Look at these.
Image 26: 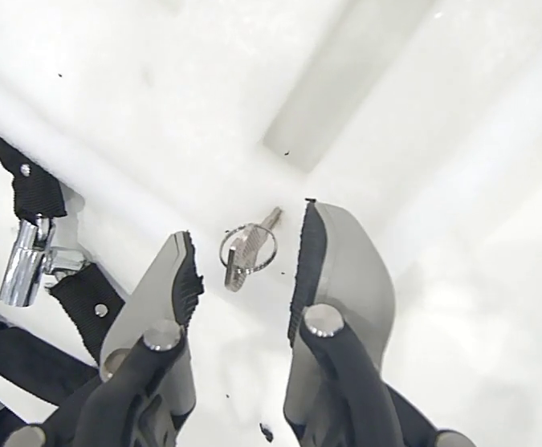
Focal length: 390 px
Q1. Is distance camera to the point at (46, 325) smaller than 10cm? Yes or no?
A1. No

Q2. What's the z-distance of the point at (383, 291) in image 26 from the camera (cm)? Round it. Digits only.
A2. 9

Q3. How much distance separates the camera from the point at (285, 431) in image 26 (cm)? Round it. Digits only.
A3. 24

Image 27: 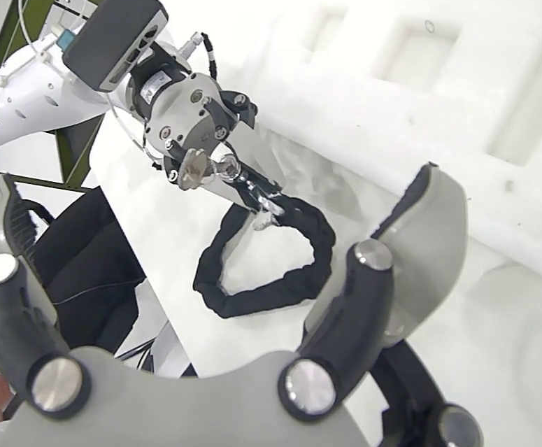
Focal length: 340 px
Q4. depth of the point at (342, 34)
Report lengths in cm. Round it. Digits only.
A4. 29

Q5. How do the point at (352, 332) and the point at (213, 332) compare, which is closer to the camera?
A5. point at (352, 332)

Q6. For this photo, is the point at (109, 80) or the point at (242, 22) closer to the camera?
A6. point at (109, 80)

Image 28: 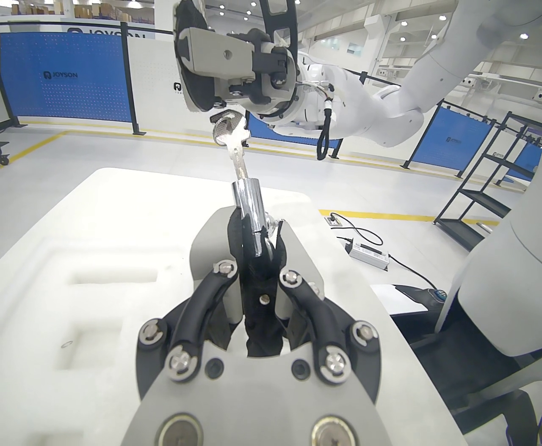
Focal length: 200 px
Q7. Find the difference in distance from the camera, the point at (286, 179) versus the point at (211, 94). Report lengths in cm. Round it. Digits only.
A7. 217

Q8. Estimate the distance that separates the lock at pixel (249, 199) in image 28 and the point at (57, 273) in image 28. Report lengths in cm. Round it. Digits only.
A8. 27

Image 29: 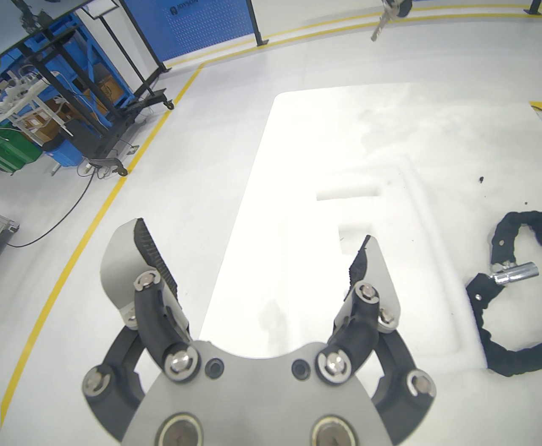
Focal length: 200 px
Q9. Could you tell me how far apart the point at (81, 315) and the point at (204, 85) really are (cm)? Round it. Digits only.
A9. 250

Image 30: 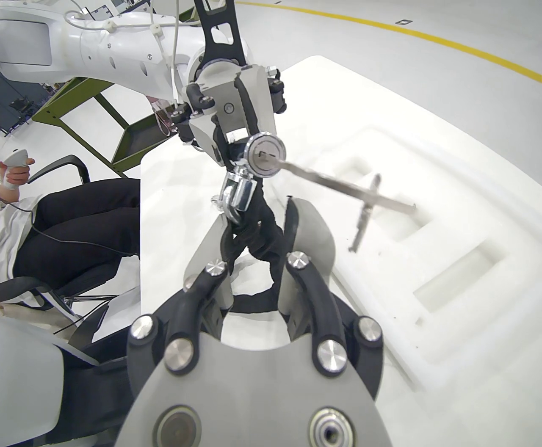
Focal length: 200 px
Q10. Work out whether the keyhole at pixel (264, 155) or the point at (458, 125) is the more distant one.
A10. point at (458, 125)

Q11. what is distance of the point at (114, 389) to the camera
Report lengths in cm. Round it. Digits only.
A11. 53

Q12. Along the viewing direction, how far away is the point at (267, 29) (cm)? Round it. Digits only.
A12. 254

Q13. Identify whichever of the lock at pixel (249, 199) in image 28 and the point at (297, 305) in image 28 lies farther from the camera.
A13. lock at pixel (249, 199) in image 28

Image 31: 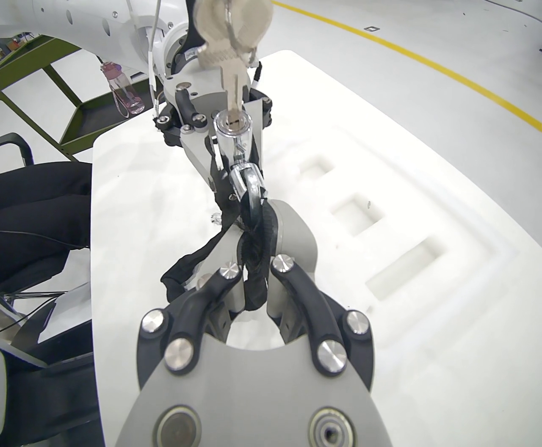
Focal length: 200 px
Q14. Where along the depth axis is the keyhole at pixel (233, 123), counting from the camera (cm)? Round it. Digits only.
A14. 10

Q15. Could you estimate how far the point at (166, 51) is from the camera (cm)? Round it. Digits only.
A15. 19

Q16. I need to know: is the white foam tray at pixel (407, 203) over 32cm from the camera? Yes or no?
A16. No

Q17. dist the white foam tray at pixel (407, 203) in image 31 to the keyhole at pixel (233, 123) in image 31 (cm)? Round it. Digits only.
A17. 25

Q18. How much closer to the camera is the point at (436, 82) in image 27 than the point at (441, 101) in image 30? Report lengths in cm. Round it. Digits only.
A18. 83

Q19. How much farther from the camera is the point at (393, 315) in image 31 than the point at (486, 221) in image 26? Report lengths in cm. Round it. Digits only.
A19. 6

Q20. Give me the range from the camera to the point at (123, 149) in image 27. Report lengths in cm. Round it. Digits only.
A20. 58

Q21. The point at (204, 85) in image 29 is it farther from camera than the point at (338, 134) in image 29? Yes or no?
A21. Yes

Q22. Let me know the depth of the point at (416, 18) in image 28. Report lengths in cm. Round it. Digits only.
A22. 334

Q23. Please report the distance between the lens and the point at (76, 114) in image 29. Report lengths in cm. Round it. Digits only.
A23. 190

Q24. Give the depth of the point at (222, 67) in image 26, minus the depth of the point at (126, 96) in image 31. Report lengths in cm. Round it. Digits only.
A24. -72

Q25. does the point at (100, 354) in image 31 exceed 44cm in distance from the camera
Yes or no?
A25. No

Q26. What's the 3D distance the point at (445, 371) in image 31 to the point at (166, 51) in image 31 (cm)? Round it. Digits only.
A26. 43

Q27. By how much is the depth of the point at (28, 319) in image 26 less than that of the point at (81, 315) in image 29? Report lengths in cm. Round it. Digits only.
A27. 86

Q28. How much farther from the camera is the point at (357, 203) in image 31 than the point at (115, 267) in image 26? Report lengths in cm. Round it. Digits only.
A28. 5

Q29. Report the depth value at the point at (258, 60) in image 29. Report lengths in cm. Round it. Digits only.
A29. 223

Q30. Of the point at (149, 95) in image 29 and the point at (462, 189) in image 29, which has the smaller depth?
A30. point at (462, 189) in image 29

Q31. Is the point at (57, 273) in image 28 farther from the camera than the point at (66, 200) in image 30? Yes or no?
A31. No

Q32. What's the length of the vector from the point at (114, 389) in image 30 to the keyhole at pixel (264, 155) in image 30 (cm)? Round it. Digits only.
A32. 79

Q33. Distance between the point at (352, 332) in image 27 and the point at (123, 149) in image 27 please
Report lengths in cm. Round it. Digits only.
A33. 60

